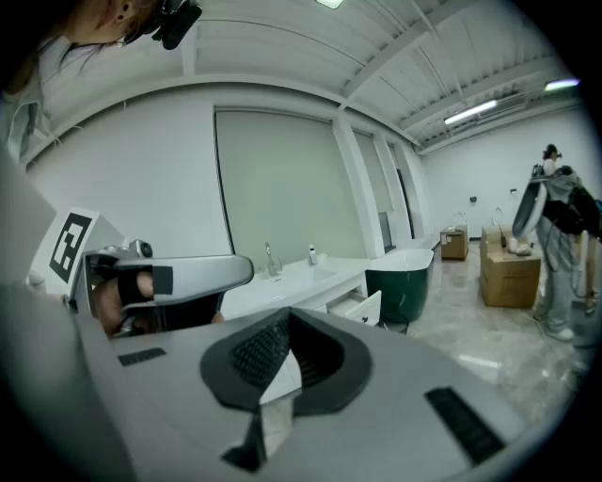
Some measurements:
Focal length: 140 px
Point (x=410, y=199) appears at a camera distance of 228.3 cm.
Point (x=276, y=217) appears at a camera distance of 122.8 cm.
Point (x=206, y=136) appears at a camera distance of 88.0 cm.
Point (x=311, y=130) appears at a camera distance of 146.7 cm.
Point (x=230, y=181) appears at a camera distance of 107.7 cm.
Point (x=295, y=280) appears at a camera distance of 91.9 cm.
